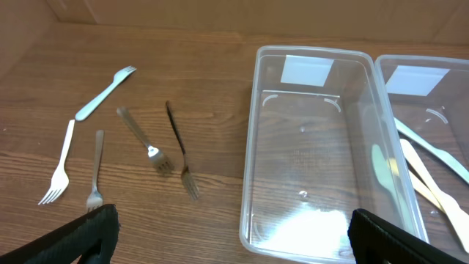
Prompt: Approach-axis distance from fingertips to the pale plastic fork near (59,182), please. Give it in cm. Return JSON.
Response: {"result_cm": 23.0}

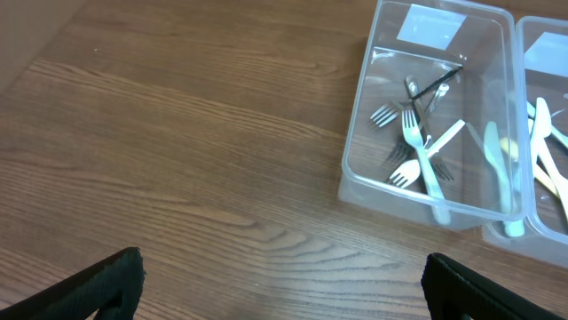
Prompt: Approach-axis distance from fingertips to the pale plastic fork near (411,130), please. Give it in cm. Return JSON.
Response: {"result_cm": 31.3}

